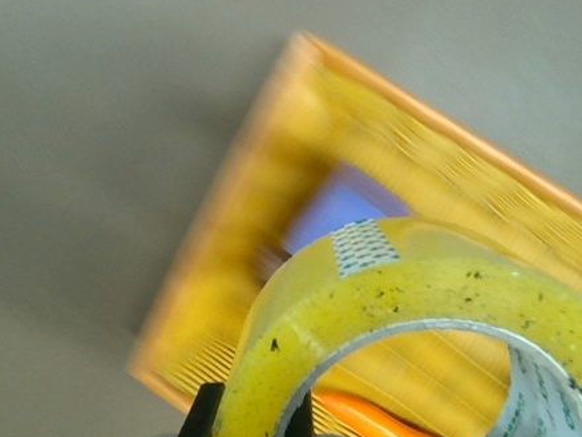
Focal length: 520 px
0.08 m: is point 570,311 farther than that from the camera?
Yep.
What depth would a depth sensor at the camera report for point 502,158?
0.308 m.
Work out how far point 570,311 is from point 331,219.
0.227 m.
Can you tell how far point 331,219 is from the camera?
0.340 m.
how far away is point 467,133 from the camera in this shot
0.307 m.
